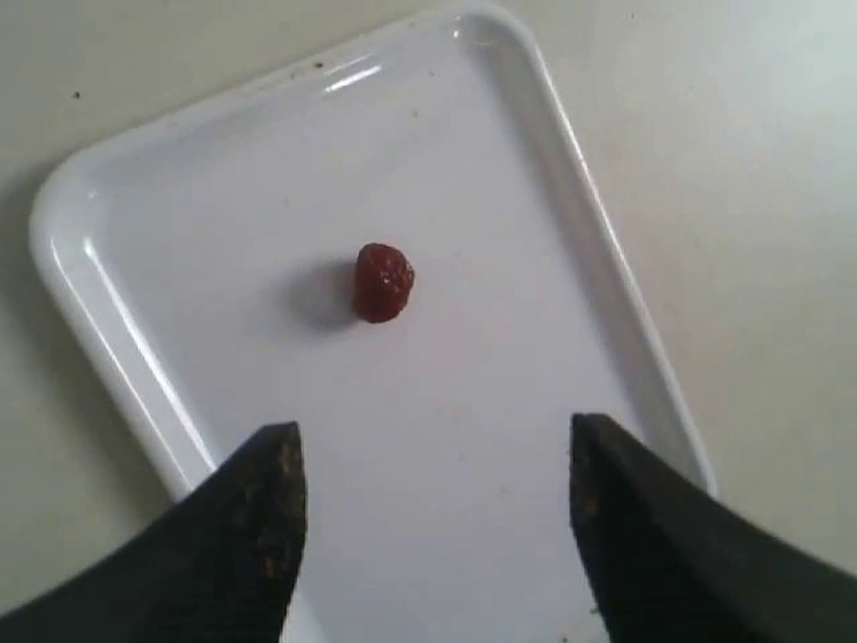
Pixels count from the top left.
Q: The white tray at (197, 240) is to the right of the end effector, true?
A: Nope.
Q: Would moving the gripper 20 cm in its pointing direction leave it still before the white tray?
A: Nope.
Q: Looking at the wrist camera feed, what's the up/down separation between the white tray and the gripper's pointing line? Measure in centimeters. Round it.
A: up 1
